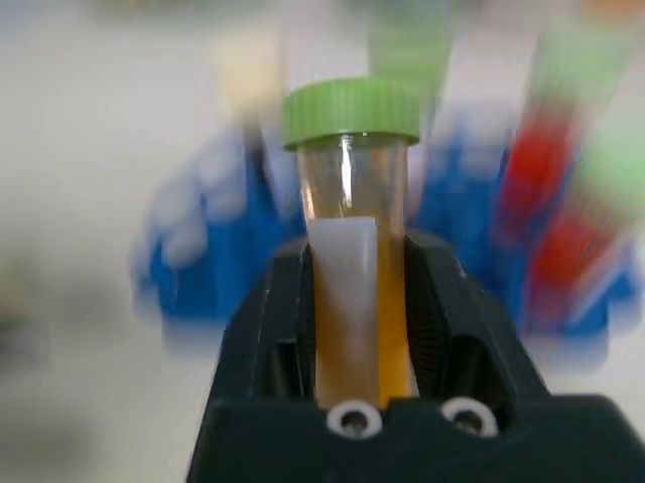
1. For this image, is the yellow test tube at (356, 252) less than 200 mm away from the camera? Format: JSON
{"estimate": true}
2. How far is it from pixel (470, 381) over to the yellow test tube at (356, 252) in mm? Format: JSON
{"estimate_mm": 34}
3. Could you work out the distance between pixel (560, 439) and pixel (325, 301) in mm? Format: JSON
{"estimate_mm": 52}
4. Is pixel (313, 299) nearer to the camera than pixel (470, 381), or the other way round? Format: JSON
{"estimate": "pixel (470, 381)"}
5. Compute the norm of the vector from pixel (290, 117) to pixel (504, 346). Measure in mm. Format: JSON
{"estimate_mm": 62}
6. what depth is pixel (560, 439) at
Measure in mm. Format: JSON
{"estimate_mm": 52}
